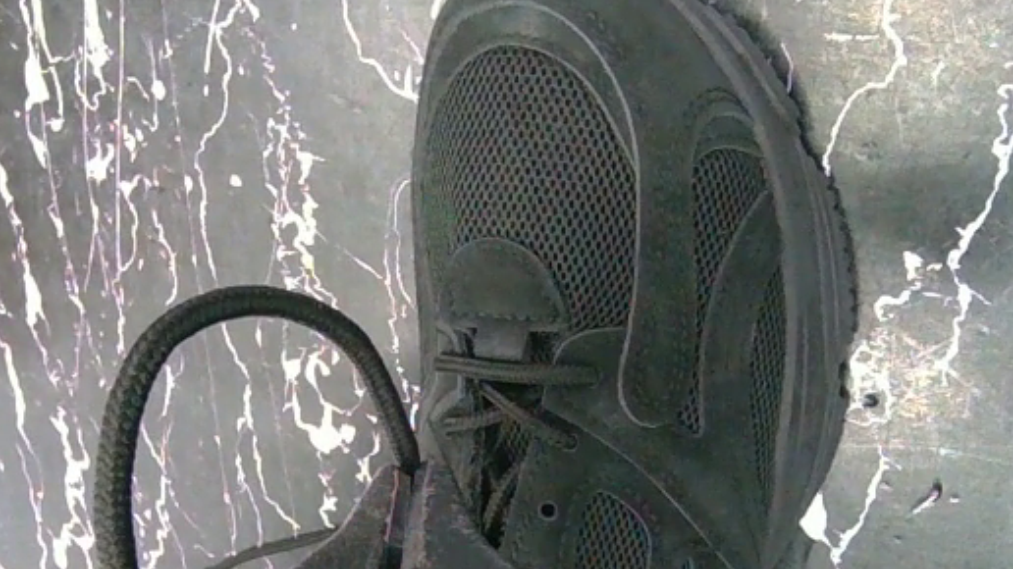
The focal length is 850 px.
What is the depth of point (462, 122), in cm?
18.6
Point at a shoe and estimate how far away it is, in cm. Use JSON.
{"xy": [637, 259], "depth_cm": 17.7}
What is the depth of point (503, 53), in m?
0.18
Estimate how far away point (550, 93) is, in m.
0.17
